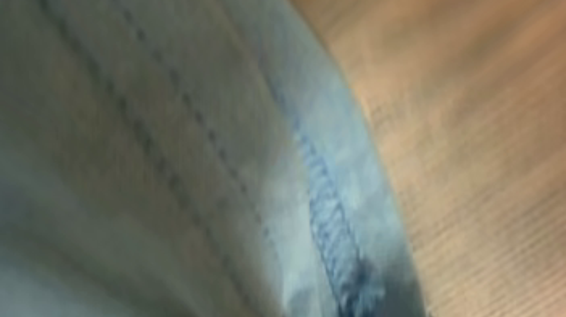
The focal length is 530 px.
### Give me the range from the camera to the spot at pixel 471,243. (in millimeters) No need to be exact. Leave out the unit.
98

### Give me the range from the camera to the spot at pixel 460,293. (in millimeters) No need to be exact. Leave out the unit.
104

### Give me the range from the camera to the spot at pixel 374,121. (in millimeters) No need to be exact. Leave out the unit.
80

### Give me the range from the camera to the spot at pixel 391,144. (in millimeters) No need to be exact. Leave out the unit.
83

### Give me the range from the camera to the spot at pixel 336,44. (in millimeters) No need to be exact. Leave out the unit.
72

### Give me the range from the camera to the spot at pixel 121,185. (in millimeters) No need to be exact. Leave out the unit.
79

